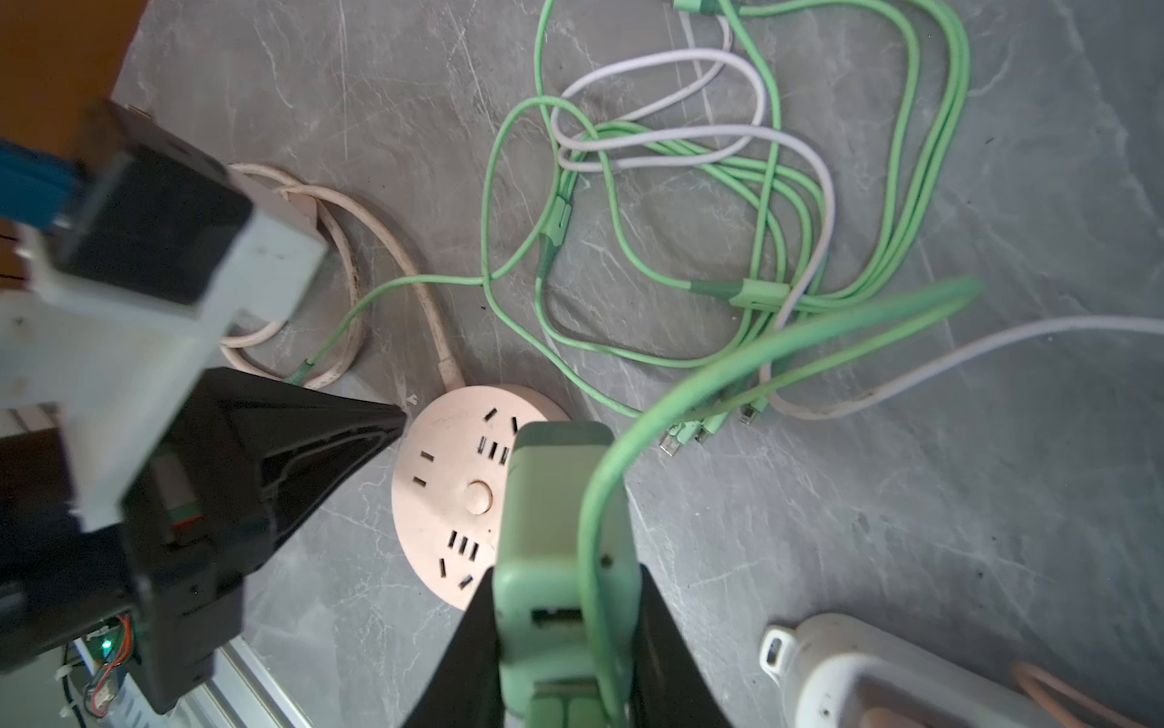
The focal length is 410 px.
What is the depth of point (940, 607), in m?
0.17
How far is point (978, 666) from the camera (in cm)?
16.0
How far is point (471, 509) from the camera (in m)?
0.20
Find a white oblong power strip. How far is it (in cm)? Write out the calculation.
Pixel: (450, 468)
Endpoints: (414, 569), (507, 385)
Span in pixels = √((507 - 414)² + (569 - 385)²) = 206 px
Physical span ≈ 9.9 cm
Distance from the camera = focal length × physical span / span in pixels = 410 × 9.9 / 206 = 19.7 cm
